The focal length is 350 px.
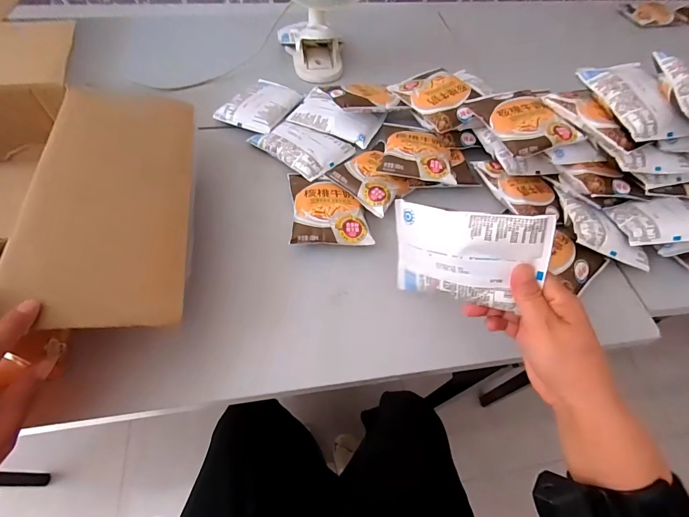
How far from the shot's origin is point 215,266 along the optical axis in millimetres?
447

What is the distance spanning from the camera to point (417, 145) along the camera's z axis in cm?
46.4

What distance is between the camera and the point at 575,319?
0.903 feet

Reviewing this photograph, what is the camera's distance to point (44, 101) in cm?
41.0

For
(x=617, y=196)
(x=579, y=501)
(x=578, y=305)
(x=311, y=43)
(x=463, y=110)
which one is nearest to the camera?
(x=579, y=501)

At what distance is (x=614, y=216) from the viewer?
17.29 inches

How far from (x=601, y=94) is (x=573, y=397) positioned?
14.69 inches

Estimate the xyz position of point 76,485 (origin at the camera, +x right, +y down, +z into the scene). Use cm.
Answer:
(-75.0, 63.8, 98.6)

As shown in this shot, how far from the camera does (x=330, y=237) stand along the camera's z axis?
0.42 metres

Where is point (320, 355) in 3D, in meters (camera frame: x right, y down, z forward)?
(-0.031, 0.127, 0.462)

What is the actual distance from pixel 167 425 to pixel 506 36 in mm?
1357

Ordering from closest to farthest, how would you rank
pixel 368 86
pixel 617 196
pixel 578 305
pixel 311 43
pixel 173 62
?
pixel 578 305
pixel 617 196
pixel 368 86
pixel 311 43
pixel 173 62

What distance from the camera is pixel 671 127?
0.40 m

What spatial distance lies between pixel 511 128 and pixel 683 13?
84.6 centimetres

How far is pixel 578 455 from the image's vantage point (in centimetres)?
26.8

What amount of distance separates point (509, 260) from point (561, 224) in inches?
8.36

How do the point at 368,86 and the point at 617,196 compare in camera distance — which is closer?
the point at 617,196

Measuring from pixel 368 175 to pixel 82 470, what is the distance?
1.17m

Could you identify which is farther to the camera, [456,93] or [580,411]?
[456,93]

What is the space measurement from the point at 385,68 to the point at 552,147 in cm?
44.1

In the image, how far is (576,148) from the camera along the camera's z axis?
0.45 m

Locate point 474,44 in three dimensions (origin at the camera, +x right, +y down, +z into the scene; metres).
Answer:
(0.282, -0.464, 0.762)

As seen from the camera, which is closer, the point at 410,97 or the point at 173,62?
the point at 410,97
